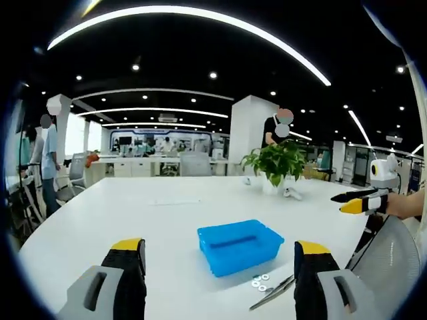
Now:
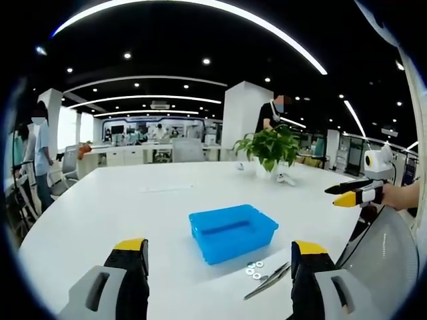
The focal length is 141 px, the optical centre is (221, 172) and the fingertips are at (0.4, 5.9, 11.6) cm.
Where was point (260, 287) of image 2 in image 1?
[265, 298]
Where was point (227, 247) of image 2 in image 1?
[234, 260]
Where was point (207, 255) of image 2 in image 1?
[214, 268]
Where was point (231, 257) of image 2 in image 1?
[237, 270]
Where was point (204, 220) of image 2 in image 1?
[212, 234]
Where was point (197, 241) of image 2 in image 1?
[204, 254]
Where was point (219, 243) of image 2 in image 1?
[227, 256]
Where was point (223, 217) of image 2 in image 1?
[230, 231]
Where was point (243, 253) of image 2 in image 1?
[249, 266]
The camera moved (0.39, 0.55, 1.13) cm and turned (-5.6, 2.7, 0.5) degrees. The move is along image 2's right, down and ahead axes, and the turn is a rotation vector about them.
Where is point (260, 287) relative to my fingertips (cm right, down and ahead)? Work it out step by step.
In image 1: (265, 298)
Lens distortion: too large to triangulate
Estimated depth ≈ 17.0 cm
Right of the camera ≈ 6.5 cm
Down from the camera ≈ 19.0 cm
Offset = (right, down, depth) − fingertips = (6.5, 19.0, 17.0) − (0.4, 5.9, 11.6) = (6.1, 13.1, 5.4) cm
Between the fingers? no
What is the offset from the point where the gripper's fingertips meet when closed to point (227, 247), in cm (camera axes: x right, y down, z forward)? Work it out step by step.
In image 1: (234, 260)
Lens distortion: too large to triangulate
Estimated depth ≈ 22.1 cm
Right of the camera ≈ 1.2 cm
Down from the camera ≈ 12.8 cm
Offset = (right, down, depth) − fingertips = (1.2, 12.8, 22.1) − (0.4, 5.9, 11.6) = (0.8, 6.9, 10.5) cm
Between the fingers? no
